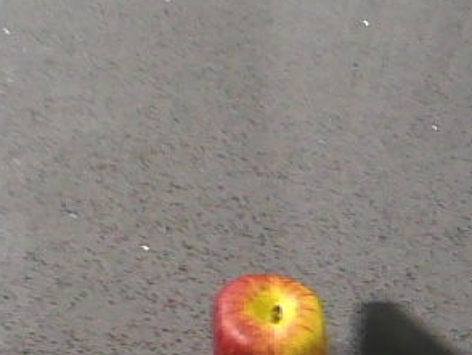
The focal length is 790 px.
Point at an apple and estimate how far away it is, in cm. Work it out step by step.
Pixel: (268, 320)
Opposite edges: (214, 346), (326, 346)
Span in the image = 326 − 214 = 112 px
True span ≈ 6.0 cm
Distance from the camera = focal length × true span ÷ span in the image = 790 × 6.0 ÷ 112 = 42.3 cm
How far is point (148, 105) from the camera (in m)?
0.718
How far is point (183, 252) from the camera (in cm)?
56.1
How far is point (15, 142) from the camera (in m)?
0.663
